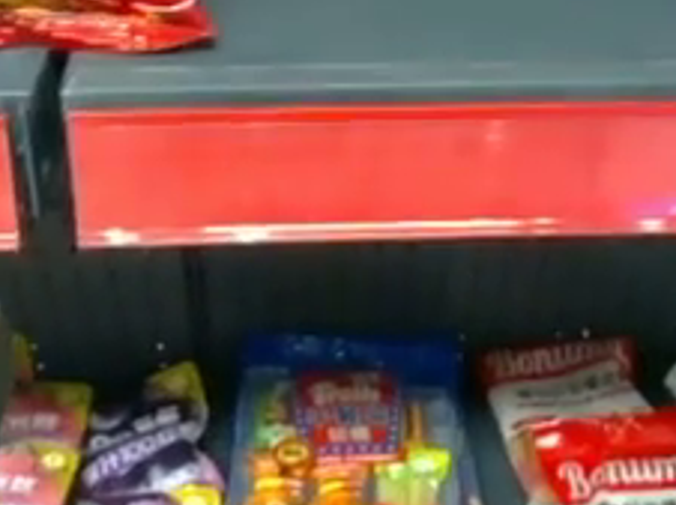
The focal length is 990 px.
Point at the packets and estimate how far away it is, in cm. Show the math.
Location: (339, 494)
Opposite edges: (230, 471), (466, 486)
Size in the image = √((466 - 230)² + (486 - 471)²) = 236 px
Physical size ≈ 15.2 cm
Depth = focal length · physical size / size in the image = 990 · 15.2 / 236 = 63.8 cm
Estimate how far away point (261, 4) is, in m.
0.328
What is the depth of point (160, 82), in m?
0.292
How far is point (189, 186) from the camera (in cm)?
28.7
